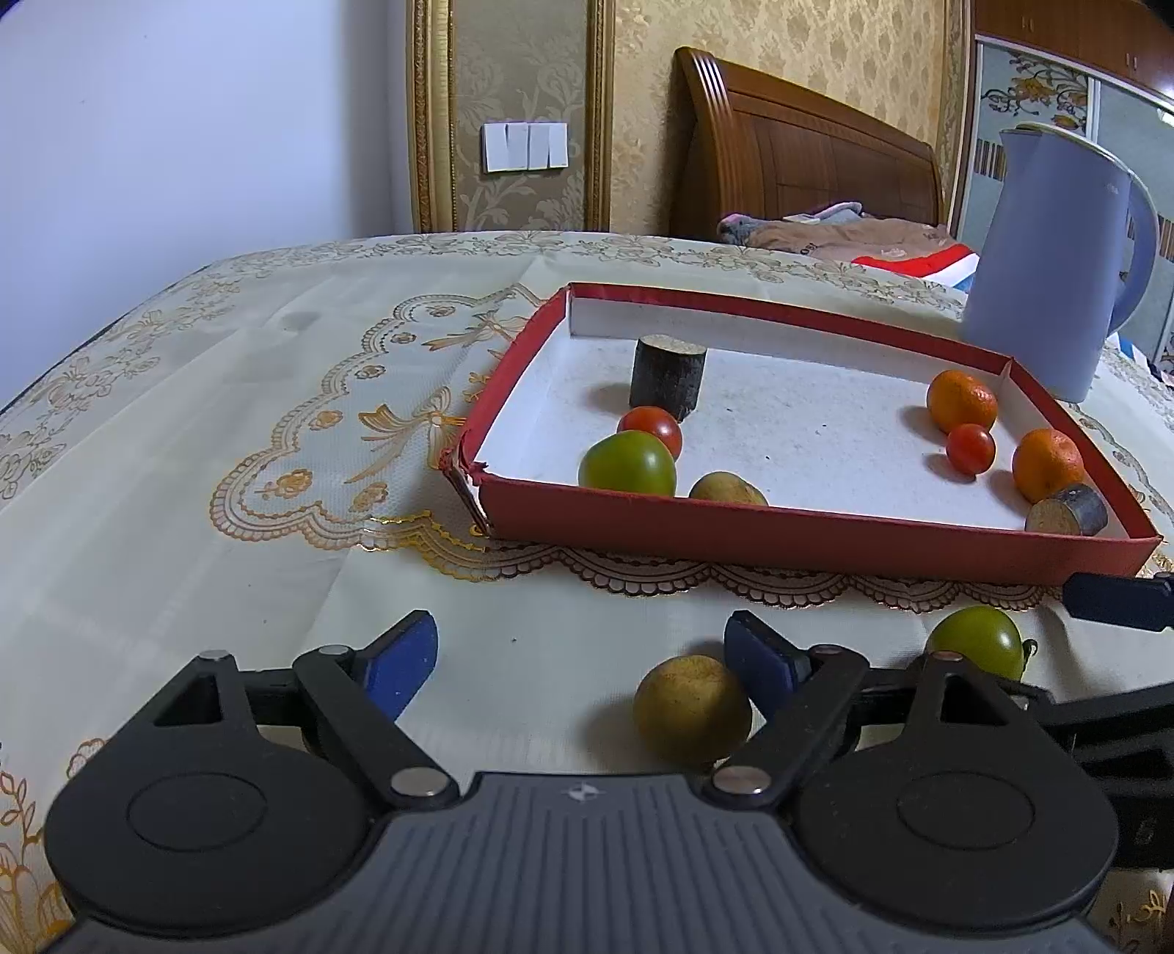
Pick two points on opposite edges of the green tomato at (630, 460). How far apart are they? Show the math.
True span ≈ 3.1 cm
Opposite edges: (584, 456), (674, 465)
Span in the image = √((674 - 584)² + (465 - 456)²) = 90 px
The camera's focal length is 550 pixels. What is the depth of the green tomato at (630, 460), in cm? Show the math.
Depth = focal length × true span / span in the image = 550 × 3.1 / 90 = 18.9 cm
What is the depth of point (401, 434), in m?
0.244
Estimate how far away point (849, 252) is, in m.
0.980
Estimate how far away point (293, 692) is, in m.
0.085
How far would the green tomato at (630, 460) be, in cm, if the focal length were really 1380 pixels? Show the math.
Depth = focal length × true span / span in the image = 1380 × 3.1 / 90 = 47.5 cm
